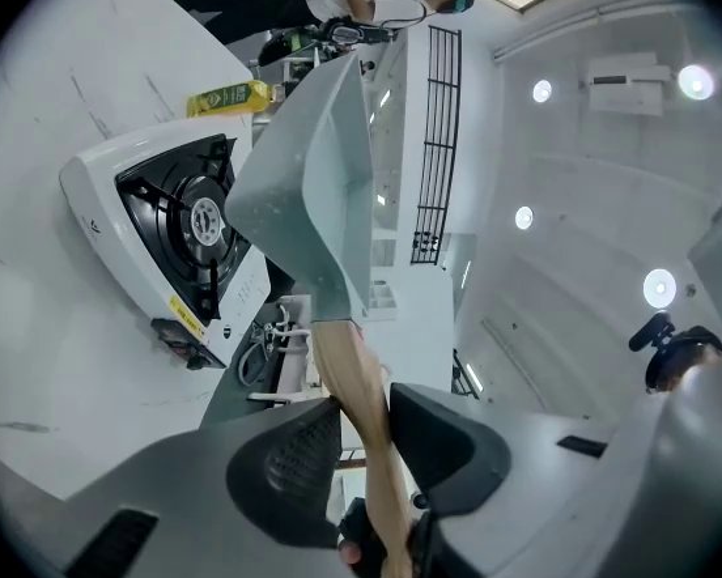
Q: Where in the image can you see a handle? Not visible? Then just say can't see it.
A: column 361, row 400
